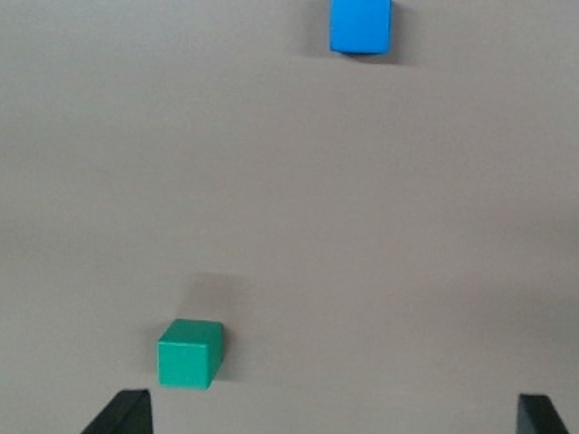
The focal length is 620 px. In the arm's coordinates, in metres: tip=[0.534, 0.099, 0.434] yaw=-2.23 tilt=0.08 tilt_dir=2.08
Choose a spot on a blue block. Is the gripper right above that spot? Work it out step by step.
Blue block: pixel (363, 16)
Going straight down, the gripper lands at: (381, 158)
Offset right in the picture ~ -0.012 m
Offset up in the picture ~ 0.128 m
Picture right, in the arm's axes = (cos(yaw), sin(yaw)) = (cos(-2.23), sin(-2.23)) = (-0.612, -0.790)
Picture up, in the arm's axes = (-sin(yaw), cos(yaw)) = (0.790, -0.612)
Move = offset right * picture right + offset up * picture up = -0.012 * (-0.612, -0.790) + 0.128 * (0.790, -0.612) = (0.108, -0.069) m
Goal = tip + move = (0.534, 0.099) + (0.108, -0.069) = (0.642, 0.030) m
Distance to move = sqrt(0.108**2 + (-0.069)**2) = 0.128 m
Lined up (within 0.02 m)? 0.128 >= 0.02, so no
